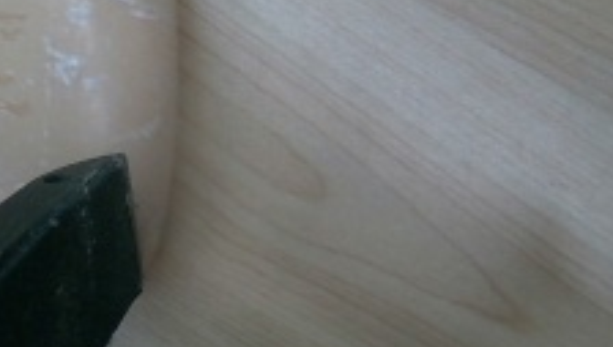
### Let me check the distance from the spot at <198, 157> to the spot at <244, 28>. Report lengths in inches. Round it.
1

### Give me the direct distance from the spot at <510, 113> to the spot at <532, 6>. Report lengths in inches. Round it.
1

### Under 10 inches from the camera, the spot at <510, 113>? Yes or no?
yes

